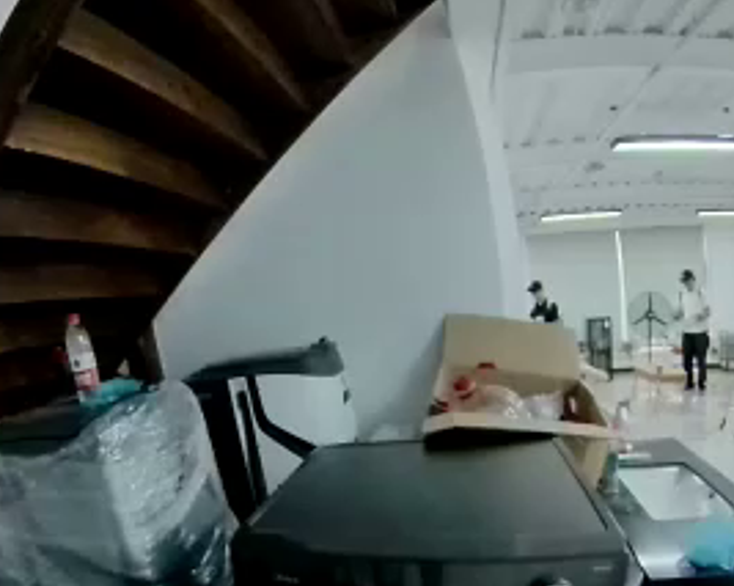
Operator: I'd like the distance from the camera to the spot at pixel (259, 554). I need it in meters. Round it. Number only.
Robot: 0.5
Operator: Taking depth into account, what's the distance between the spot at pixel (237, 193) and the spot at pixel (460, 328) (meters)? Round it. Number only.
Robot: 1.1
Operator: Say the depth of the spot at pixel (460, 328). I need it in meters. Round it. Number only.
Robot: 1.8
